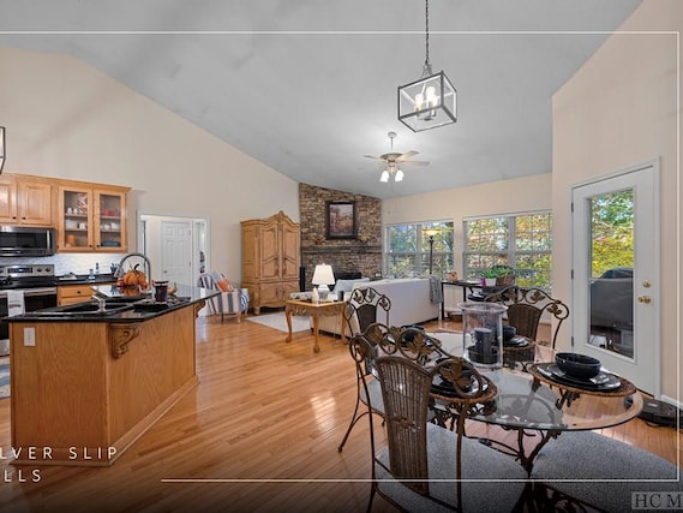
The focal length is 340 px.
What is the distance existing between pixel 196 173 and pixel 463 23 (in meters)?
5.24

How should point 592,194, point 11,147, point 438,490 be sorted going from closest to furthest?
1. point 438,490
2. point 592,194
3. point 11,147

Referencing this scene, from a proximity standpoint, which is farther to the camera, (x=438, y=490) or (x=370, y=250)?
(x=370, y=250)

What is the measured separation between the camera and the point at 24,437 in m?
2.04

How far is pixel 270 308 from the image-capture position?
24.1ft

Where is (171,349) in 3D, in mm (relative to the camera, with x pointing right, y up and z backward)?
(-1461, -788, -2832)

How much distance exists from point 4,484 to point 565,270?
5.10 metres

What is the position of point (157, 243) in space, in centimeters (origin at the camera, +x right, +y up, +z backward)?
(-366, 27, -657)

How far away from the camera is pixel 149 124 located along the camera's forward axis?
594 centimetres

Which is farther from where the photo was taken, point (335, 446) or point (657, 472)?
point (335, 446)

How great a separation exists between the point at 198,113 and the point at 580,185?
6059mm

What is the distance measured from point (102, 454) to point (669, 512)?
2756 millimetres

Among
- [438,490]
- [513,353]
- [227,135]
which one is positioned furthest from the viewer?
[227,135]

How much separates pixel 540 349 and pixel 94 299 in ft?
10.7

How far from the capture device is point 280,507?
5.72ft

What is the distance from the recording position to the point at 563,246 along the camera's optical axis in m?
4.05

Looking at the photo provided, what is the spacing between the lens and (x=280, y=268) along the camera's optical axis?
23.9 feet

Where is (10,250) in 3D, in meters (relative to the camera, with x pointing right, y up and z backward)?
(-4.34, 0.08, -4.24)

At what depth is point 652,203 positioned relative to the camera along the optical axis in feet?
9.76

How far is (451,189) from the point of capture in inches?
296

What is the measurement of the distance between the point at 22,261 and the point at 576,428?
20.7 ft

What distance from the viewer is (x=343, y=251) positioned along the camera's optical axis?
28.4 feet
